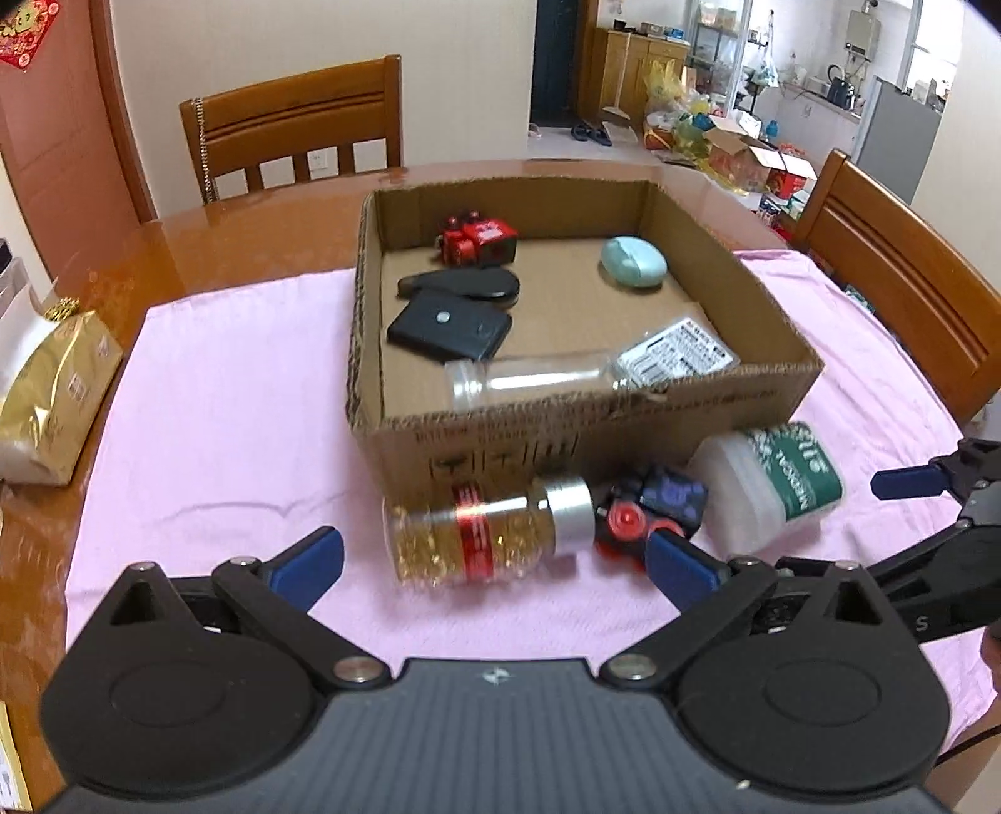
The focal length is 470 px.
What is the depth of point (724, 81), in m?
2.736
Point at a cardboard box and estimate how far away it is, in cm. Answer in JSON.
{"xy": [415, 444], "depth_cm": 18.8}
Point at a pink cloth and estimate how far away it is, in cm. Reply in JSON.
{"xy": [227, 448], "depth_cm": 25.5}
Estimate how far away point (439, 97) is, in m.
1.613
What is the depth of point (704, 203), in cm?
51.8
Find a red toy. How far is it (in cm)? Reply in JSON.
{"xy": [467, 241], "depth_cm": 33.9}
